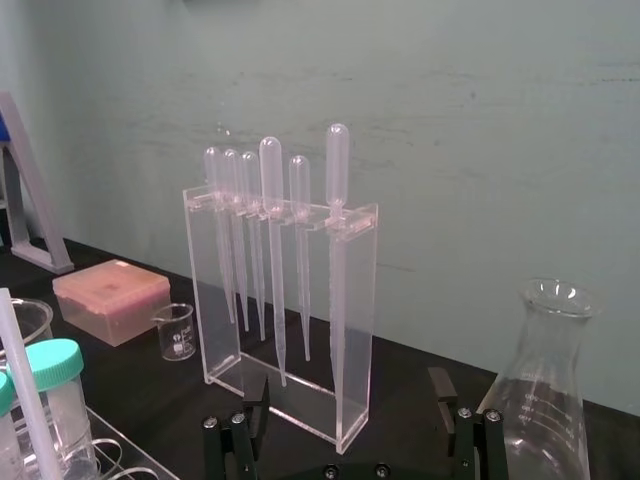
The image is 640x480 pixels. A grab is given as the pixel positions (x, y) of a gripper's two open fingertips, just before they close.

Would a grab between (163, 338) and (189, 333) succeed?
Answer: No

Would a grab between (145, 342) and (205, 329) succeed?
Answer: Yes

